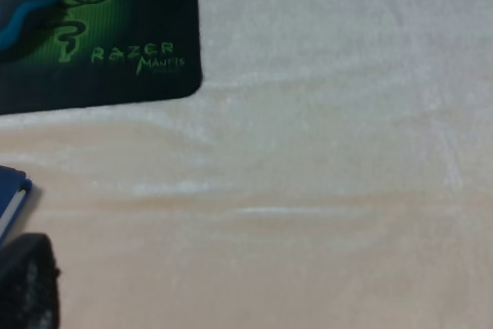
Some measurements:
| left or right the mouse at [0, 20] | left |
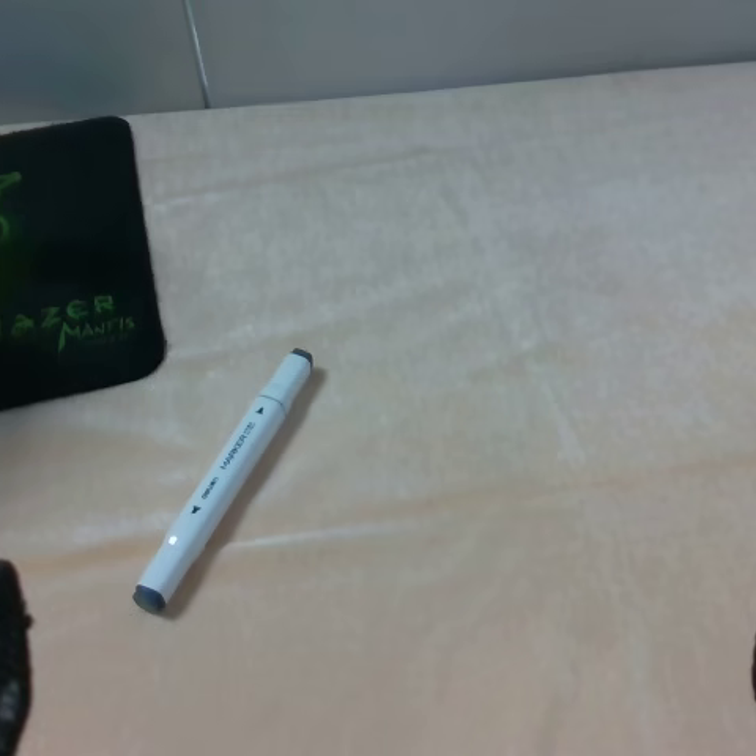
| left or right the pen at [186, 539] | left |
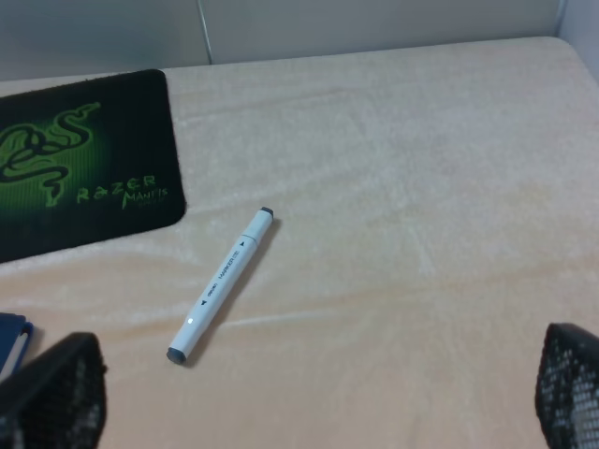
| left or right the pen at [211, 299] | left |
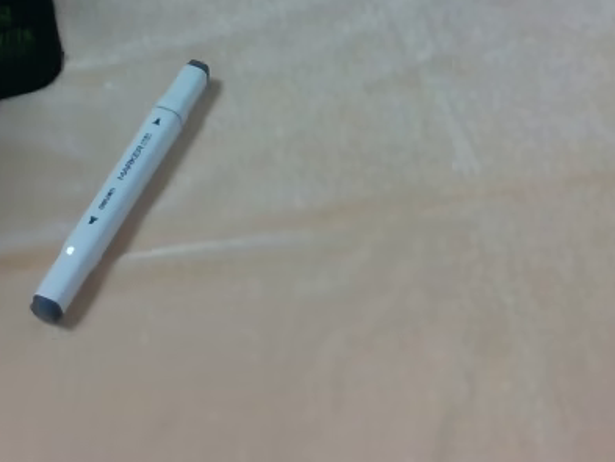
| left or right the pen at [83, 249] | left |
